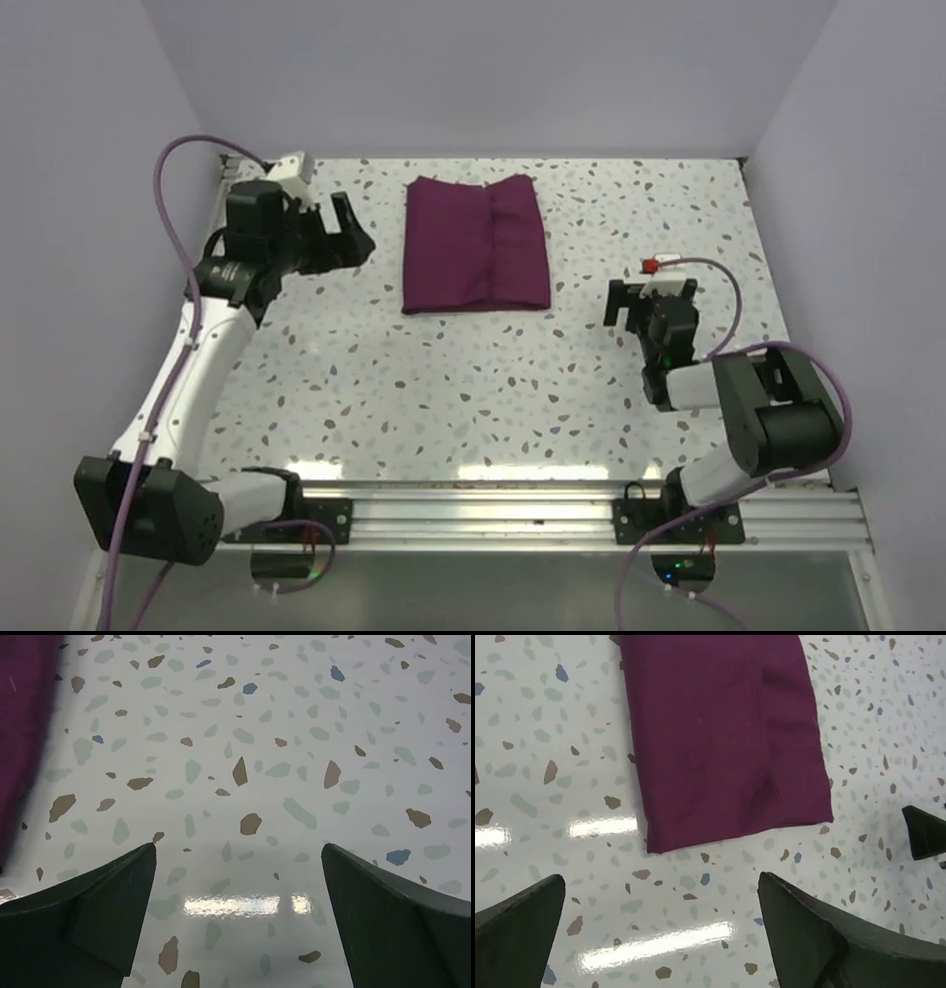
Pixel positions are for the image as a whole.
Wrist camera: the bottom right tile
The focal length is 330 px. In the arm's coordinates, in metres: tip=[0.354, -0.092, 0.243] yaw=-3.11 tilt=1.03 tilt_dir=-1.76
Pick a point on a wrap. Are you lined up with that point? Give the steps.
Wrap: at (725, 734)
Where the gripper would land, going straight down: (598, 872)
Gap right in the picture ≈ 0.142 m
Gap up in the picture ≈ 0.168 m
Picture right, in the arm's axes = (cos(yaw), sin(yaw)) = (cos(-3.11), sin(-3.11)) = (-1.000, -0.032)
Picture up, in the arm's axes = (-sin(yaw), cos(yaw)) = (0.032, -1.000)
Move = gap right × picture right + gap up × picture up = 0.142 × (-1.000, -0.032) + 0.168 × (0.032, -1.000) = (-0.137, -0.173) m
Target = tip + move = (0.354, -0.092) + (-0.137, -0.173) = (0.217, -0.265) m
Distance to move = √((-0.137)² + (-0.173)²) = 0.221 m
Lined up (within 0.02 m)? 0.221 ≥ 0.02, so no
